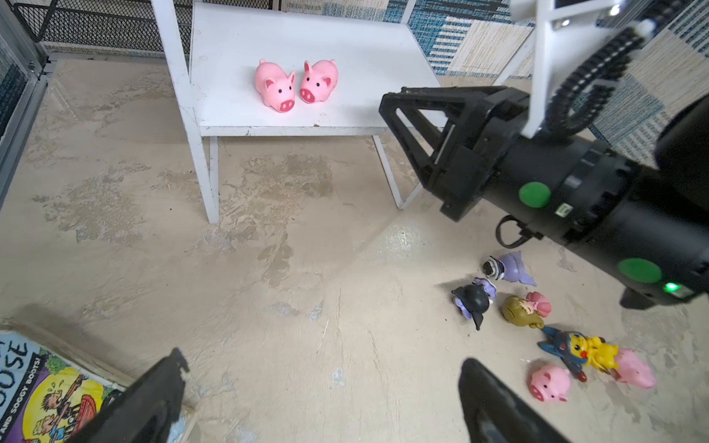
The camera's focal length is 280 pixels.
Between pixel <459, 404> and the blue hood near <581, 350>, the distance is 17.4 cm.
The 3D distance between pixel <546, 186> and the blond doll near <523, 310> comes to 28.0 cm.
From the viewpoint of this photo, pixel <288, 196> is 41.5 cm away.
